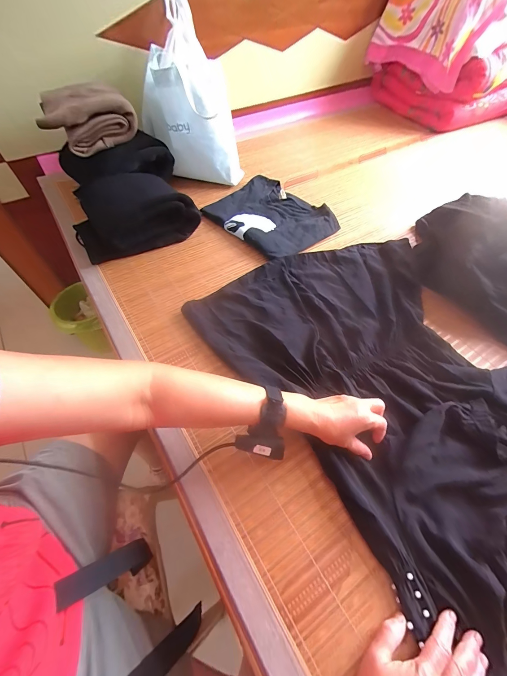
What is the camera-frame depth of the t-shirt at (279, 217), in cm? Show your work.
Edge pixels: (201, 209), (339, 229)
Physical size parallel to the image plane ≈ 38.0 cm
Apparent size = √((339 − 201)² + (229 − 209)²) = 139 px
Focal length ≈ 280 px
Depth = focal length × physical size / apparent size = 280 × 38.0 / 139 = 76.5 cm
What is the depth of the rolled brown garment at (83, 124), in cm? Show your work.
Edge pixels: (35, 120), (138, 120)
Physical size parallel to the image plane ≈ 23.9 cm
Apparent size = 138 − 35 = 103 px
Depth = focal length × physical size / apparent size = 280 × 23.9 / 103 = 65.0 cm
